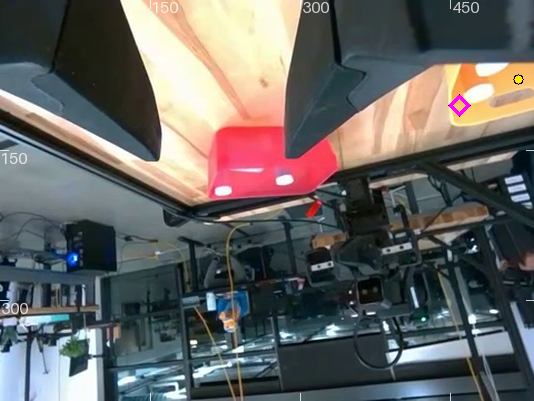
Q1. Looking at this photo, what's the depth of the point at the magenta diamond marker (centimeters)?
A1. ~42.8 cm.

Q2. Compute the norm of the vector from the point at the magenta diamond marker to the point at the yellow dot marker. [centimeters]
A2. ~7.0 cm.

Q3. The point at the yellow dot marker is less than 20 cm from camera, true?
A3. No.

